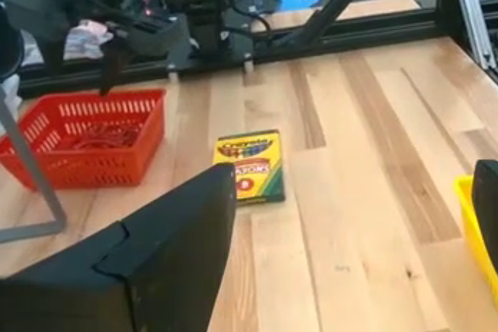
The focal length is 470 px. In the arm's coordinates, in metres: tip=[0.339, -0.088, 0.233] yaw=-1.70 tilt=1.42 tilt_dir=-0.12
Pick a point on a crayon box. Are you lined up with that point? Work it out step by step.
Crayon box: at (250, 167)
Spot straight below the gripper: below the image
Offset right in the image ~ -0.100 m
Offset up in the image ~ 0.300 m
Image right, in the arm's axes = (cos(yaw), sin(yaw)) = (cos(-1.70), sin(-1.70)) = (-0.129, -0.992)
Image up, in the arm's axes = (-sin(yaw), cos(yaw)) = (0.992, -0.129)
Move = offset right * image right + offset up * image up = -0.100 * (-0.129, -0.992) + 0.300 * (0.992, -0.129) = (0.310, 0.061) m
New position = tip + move = (0.339, -0.088) + (0.310, 0.061) = (0.649, -0.027) m
Length of the move = sqrt(0.310**2 + 0.061**2) = 0.316 m
Lined up (within 0.02 m)? 0.316 >= 0.02, so no
